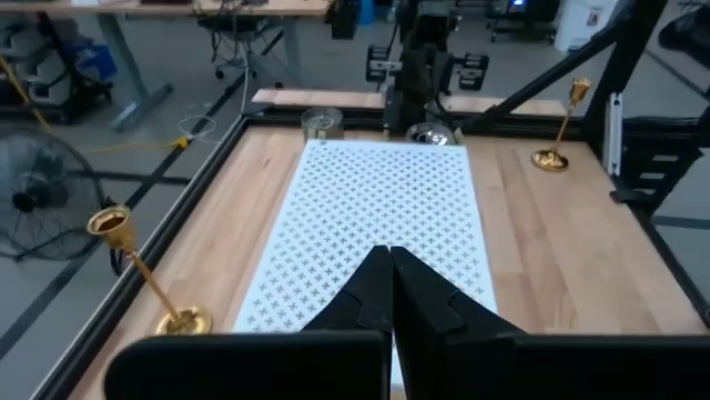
the point at <134, 97> observed depth: 2.8 meters
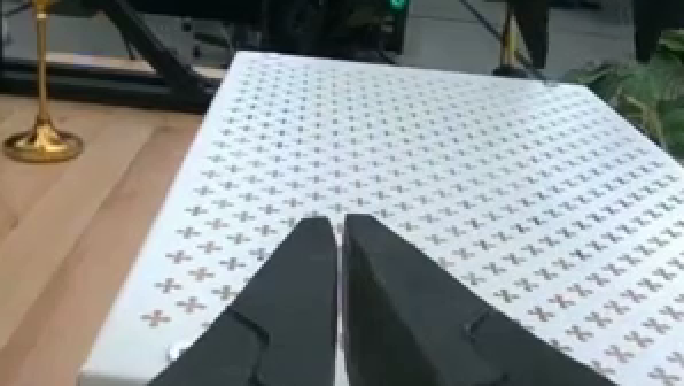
the point at <288, 189> observed depth: 0.3 meters
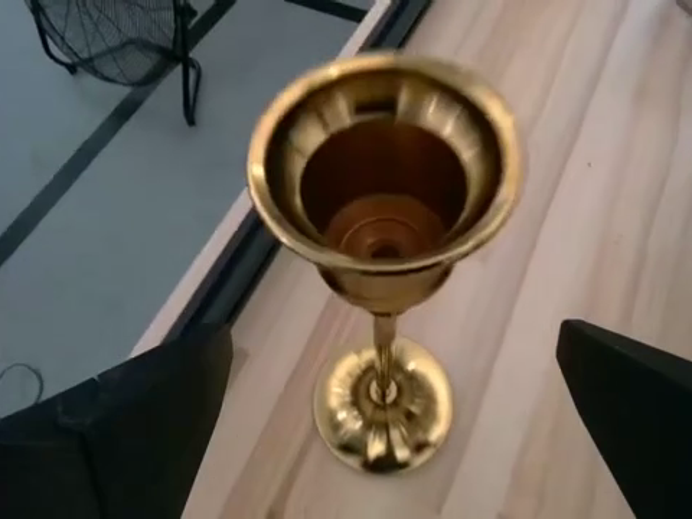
the point at <593, 218> observed depth: 0.3 meters
